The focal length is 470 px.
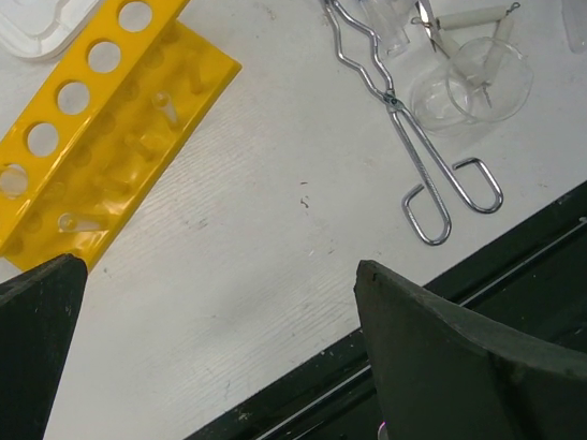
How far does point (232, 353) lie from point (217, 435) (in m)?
0.071

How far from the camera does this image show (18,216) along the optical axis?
26.2 centimetres

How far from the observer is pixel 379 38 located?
386mm

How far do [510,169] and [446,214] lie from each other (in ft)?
0.213

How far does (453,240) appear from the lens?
0.396 meters

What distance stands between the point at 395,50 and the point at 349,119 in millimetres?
68

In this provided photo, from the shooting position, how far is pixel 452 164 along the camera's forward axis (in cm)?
39.5

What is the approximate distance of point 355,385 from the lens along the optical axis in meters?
0.389

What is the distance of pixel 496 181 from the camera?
1.312 feet

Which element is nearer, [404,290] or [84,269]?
[404,290]

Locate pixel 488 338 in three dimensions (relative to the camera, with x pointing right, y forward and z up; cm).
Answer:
(3.4, 8.7, -2.1)

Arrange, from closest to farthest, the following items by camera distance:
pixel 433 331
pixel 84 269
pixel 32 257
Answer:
pixel 433 331
pixel 84 269
pixel 32 257

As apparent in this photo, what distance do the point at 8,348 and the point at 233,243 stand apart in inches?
10.95

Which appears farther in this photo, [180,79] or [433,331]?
[180,79]

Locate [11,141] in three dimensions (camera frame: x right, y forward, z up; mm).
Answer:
(-172, 262, 48)

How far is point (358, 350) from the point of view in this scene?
392 millimetres

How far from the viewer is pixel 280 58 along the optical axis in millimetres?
376

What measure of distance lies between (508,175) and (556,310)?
0.382 ft

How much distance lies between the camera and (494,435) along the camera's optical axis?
0.244 ft

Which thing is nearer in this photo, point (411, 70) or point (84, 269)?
point (84, 269)

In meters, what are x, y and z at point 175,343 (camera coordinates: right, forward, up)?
(-0.095, 0.364, -0.099)

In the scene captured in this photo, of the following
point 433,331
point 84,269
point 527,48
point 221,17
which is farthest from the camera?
point 527,48

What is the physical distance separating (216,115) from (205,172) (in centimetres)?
4.7
